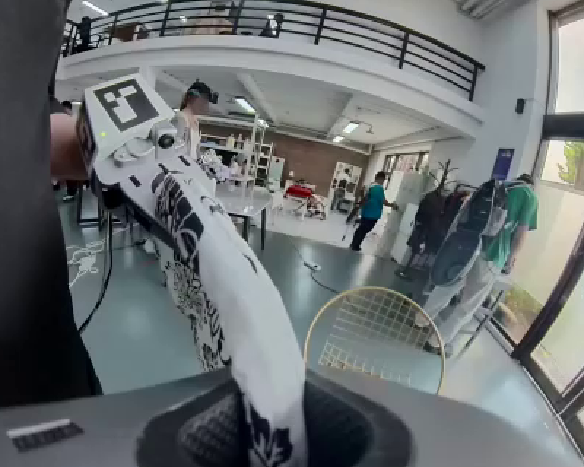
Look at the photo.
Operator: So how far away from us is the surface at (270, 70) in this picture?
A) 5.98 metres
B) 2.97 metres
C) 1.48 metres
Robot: B
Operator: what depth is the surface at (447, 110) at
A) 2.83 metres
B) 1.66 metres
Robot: A
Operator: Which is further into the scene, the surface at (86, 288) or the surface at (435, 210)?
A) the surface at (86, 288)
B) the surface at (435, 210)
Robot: B
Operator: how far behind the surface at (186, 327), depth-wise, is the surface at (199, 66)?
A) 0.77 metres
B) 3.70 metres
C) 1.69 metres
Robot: C
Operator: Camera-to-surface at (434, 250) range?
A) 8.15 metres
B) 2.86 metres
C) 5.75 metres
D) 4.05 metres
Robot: B
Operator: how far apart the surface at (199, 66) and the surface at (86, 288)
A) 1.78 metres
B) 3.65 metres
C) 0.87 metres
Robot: B
